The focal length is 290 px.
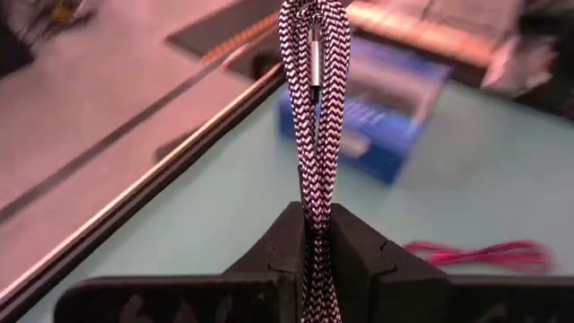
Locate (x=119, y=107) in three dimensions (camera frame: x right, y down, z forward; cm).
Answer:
(-106.8, -35.7, 181.0)

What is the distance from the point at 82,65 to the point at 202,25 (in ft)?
3.12

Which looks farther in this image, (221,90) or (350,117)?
(221,90)

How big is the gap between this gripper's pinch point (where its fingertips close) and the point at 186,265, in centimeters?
26.1

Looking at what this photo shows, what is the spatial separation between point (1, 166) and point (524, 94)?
7.195 feet

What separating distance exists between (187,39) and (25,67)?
3.831ft

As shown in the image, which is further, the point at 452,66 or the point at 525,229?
the point at 452,66

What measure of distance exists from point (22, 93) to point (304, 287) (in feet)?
8.48

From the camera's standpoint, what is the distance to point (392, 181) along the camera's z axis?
1.185ft

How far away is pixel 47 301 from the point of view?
0.962 feet

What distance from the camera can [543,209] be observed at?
35.2 cm

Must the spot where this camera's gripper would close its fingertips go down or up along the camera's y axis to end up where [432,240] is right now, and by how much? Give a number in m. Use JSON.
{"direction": "down", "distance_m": 0.068}

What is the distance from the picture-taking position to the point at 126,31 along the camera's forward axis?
7.868ft

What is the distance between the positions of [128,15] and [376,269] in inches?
125.86

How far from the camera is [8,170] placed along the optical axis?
1515 mm

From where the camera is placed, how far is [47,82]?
197.3 centimetres

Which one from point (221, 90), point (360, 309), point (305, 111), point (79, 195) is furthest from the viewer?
point (221, 90)

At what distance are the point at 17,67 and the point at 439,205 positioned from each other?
278.0cm

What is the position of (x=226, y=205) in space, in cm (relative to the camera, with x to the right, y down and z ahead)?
(-8.0, 5.3, 36.7)

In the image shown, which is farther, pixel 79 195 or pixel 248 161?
pixel 79 195

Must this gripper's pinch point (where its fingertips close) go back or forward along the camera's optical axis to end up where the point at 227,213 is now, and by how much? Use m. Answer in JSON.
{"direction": "forward", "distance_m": 0.251}

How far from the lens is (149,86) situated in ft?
6.34

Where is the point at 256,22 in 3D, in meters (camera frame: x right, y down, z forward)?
(-0.282, -1.187, 2.429)

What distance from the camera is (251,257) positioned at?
65mm

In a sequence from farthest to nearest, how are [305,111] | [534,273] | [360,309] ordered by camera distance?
[534,273] → [305,111] → [360,309]

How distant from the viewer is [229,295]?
0.113ft

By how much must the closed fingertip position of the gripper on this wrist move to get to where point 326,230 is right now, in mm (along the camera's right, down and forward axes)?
(2, 3, -12)
